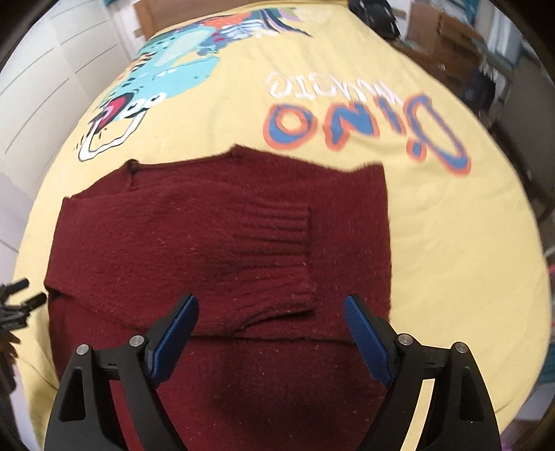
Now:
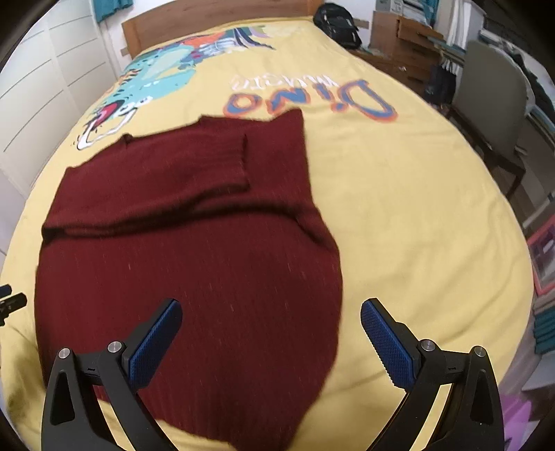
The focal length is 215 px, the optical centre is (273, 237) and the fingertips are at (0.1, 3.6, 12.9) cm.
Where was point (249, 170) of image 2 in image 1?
[315, 271]
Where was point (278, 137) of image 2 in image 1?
[355, 214]
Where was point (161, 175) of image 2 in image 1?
[183, 260]
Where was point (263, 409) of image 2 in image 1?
out of view
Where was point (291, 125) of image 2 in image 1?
[372, 194]
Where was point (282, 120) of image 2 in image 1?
[358, 182]
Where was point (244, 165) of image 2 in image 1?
[307, 265]
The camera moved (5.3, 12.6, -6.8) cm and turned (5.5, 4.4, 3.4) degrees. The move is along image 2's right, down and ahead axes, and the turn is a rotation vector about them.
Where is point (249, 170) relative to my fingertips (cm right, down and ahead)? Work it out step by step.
Same point in image 1: (315, 271)
Lens distortion: small
Without the rotation = (315, 271) rotated by (-5.5, -4.4, -3.4) degrees = (301, 290)
Shift in y = 290 − 170 = 120 px
Pixels from centre = 290 − 237 = 53 px
Depth = (focal length × move down − pixels from centre × move ahead) / shift = (215 × 12.6 − 53 × (-6.8)) / 120 = (2709 − (-360.4)) / 120 = 3069.4 / 120 = 25.6 cm
Right of the camera ≈ -2.9 cm
Down from the camera ≈ -8.3 cm
From the fingertips = (right, down, depth) − fingertips = (-2.9, -8.3, 25.6) − (0.1, 3.6, 12.9) = (-3.0, -11.9, 12.7) cm
Between the fingers? no
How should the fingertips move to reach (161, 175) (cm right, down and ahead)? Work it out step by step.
Same point in image 1: (183, 260)
Lens distortion: too large to triangulate
Depth ≈ 24.6 cm
Right of the camera ≈ -14.7 cm
Down from the camera ≈ -8.1 cm
From the fingertips = (right, down, depth) − fingertips = (-14.7, -8.1, 24.6) − (0.1, 3.6, 12.9) = (-14.8, -11.7, 11.7) cm
Between the fingers? no
